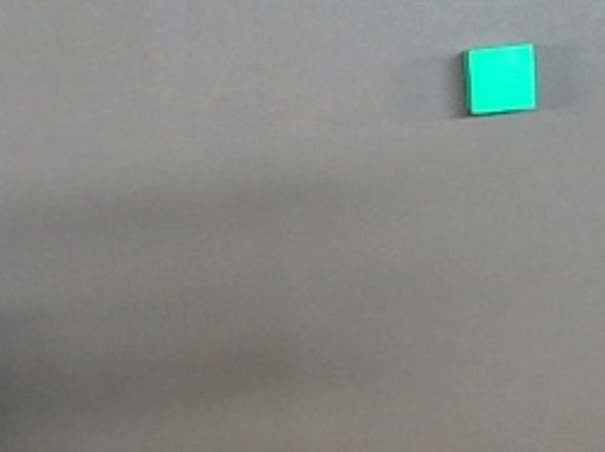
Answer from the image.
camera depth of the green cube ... 51.9 centimetres.
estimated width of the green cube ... 3.7 centimetres.
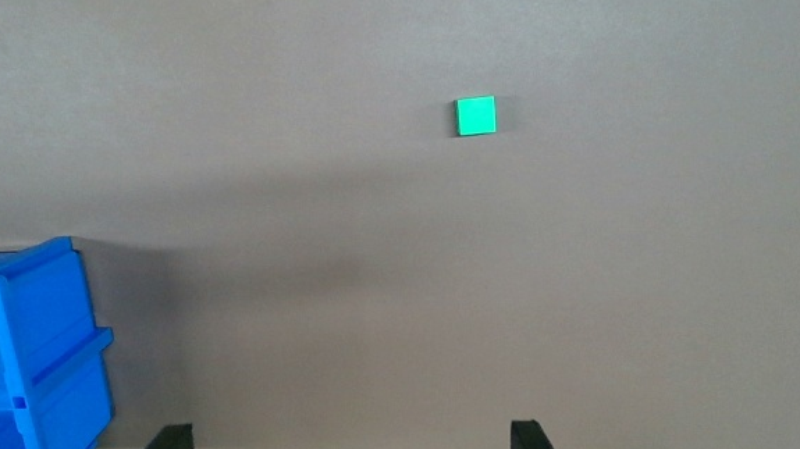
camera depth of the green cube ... 52.9 centimetres.
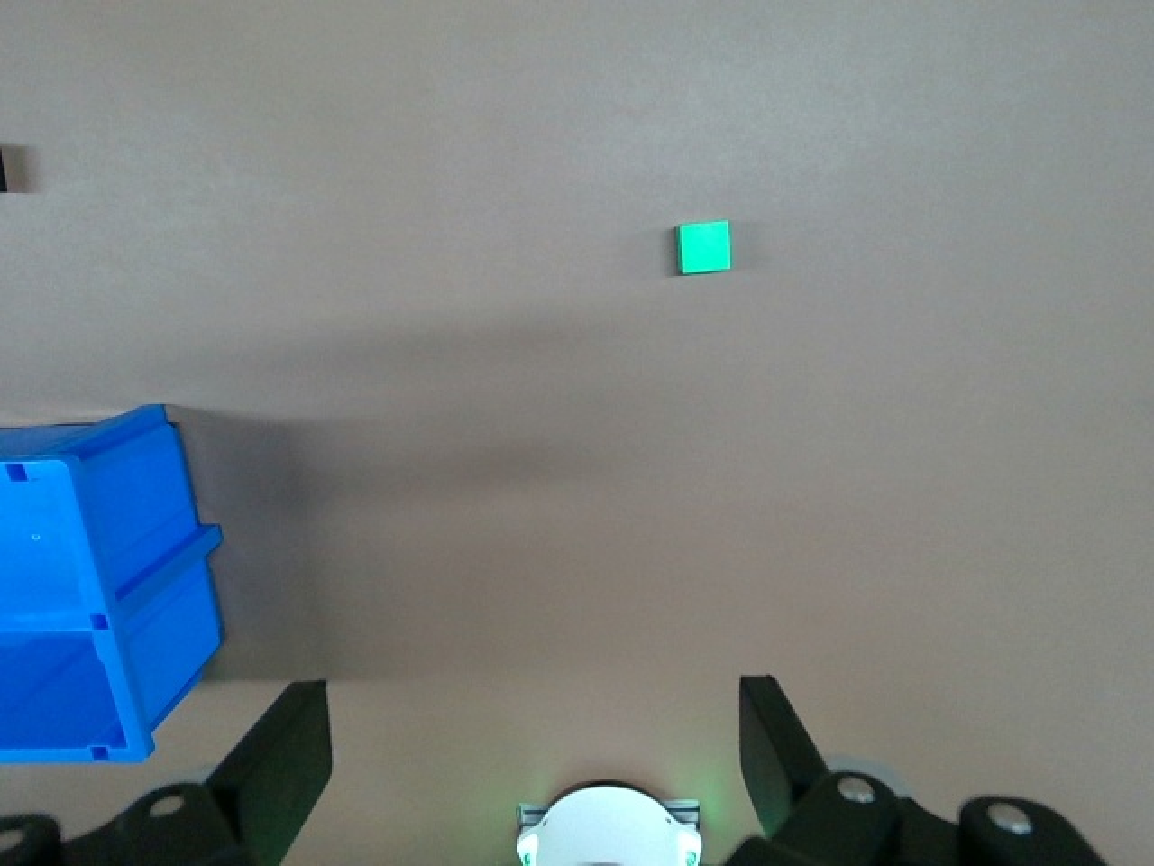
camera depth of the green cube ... 51.2 centimetres.
